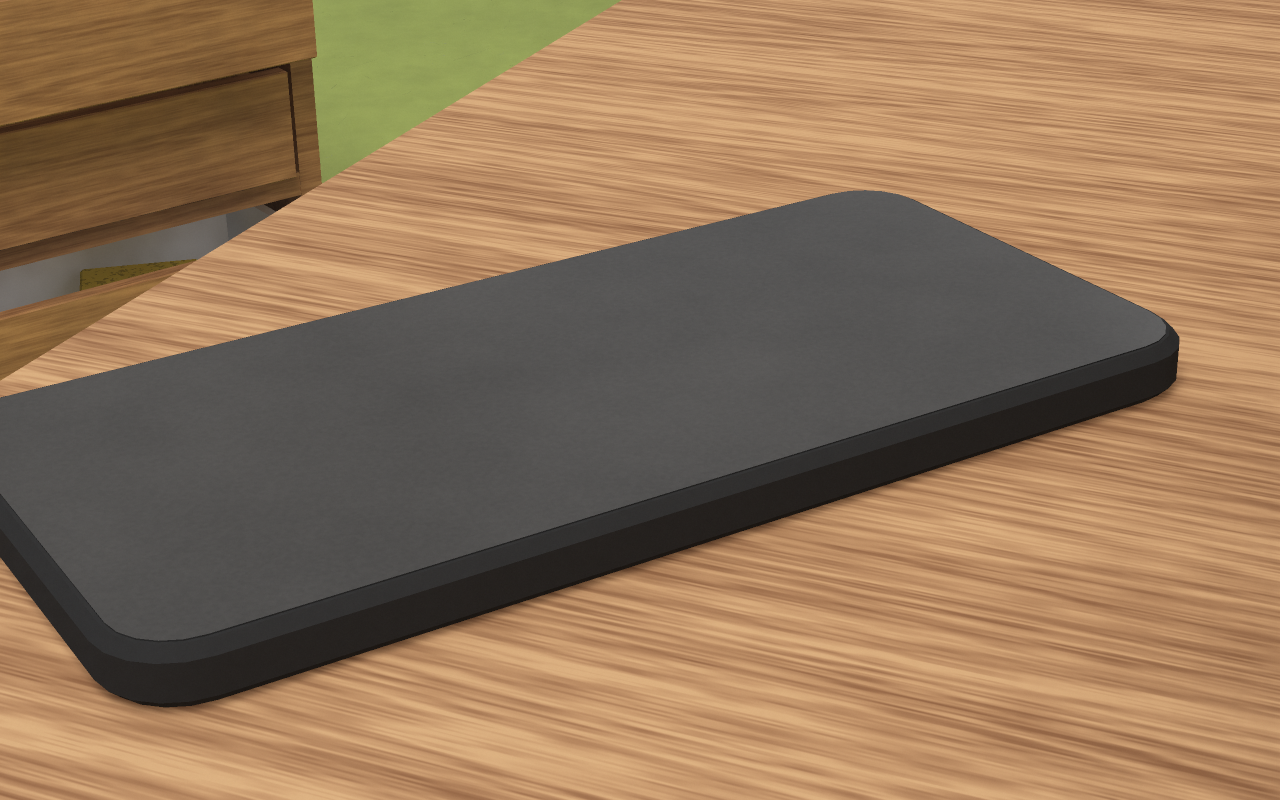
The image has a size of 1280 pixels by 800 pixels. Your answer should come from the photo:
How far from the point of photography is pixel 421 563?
10.42 inches

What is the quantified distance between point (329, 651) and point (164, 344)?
0.321ft

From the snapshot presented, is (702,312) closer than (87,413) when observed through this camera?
No

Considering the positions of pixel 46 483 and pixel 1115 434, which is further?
pixel 1115 434

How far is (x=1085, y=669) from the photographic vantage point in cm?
25.7

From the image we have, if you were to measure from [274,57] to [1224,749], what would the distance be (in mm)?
1398

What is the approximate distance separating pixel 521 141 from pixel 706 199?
0.04 meters

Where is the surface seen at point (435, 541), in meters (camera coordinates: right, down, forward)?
(-0.024, 0.016, 0.269)

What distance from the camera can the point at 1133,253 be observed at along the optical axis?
14.46 inches

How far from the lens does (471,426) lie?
11.68 inches

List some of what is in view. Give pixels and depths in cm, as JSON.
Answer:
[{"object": "phone", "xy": [534, 434], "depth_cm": 29.4}]

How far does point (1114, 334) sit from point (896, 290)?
0.03 meters

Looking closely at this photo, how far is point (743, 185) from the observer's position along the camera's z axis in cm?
39.8

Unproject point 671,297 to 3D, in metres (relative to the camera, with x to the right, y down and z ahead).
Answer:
(0.005, -0.015, 0.333)

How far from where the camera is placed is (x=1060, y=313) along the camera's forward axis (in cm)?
32.6

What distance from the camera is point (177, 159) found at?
1.61m

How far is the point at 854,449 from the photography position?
0.29m

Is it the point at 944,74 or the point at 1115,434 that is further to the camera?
the point at 944,74
